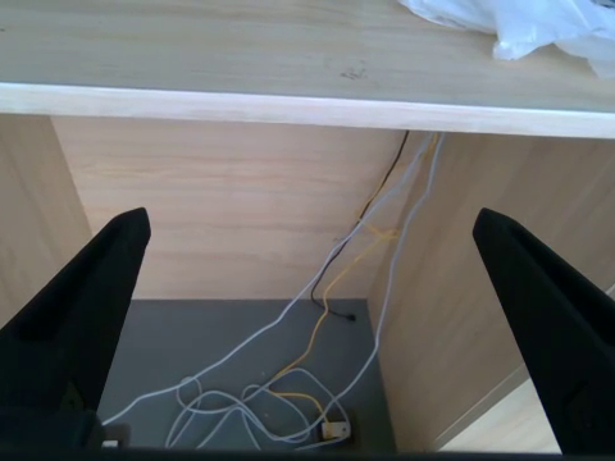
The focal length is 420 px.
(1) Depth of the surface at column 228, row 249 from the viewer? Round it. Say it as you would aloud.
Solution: forty-three inches
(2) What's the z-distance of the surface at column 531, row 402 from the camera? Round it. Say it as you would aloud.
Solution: twenty-six inches
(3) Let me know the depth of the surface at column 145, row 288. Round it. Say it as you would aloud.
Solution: forty-six inches
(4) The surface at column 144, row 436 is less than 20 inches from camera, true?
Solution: no
